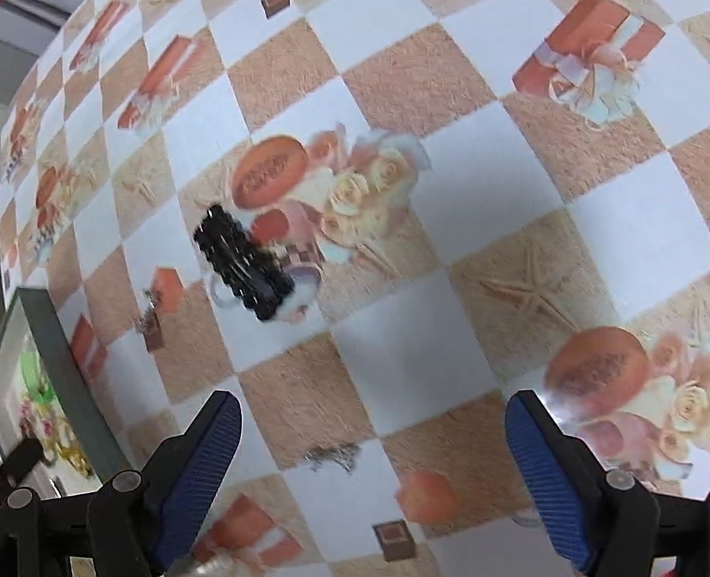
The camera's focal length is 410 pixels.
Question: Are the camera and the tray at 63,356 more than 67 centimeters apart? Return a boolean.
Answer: False

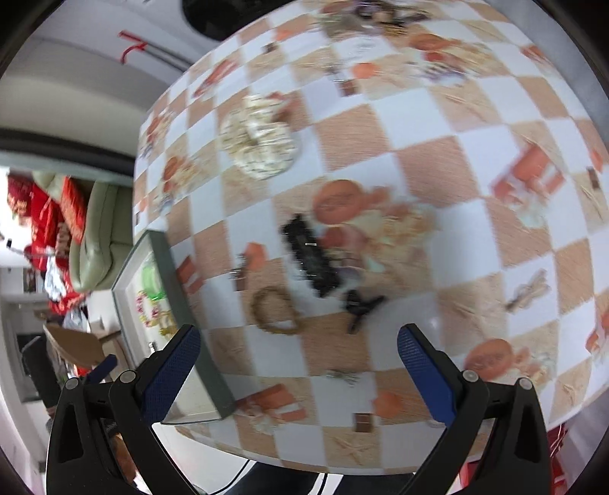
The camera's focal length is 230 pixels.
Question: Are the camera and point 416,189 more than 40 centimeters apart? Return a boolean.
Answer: False

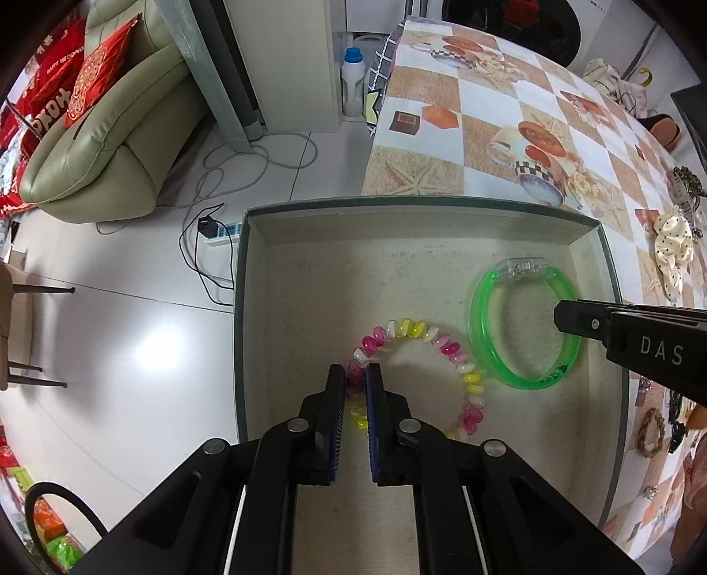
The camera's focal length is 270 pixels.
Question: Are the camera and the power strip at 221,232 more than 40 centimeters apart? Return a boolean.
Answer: True

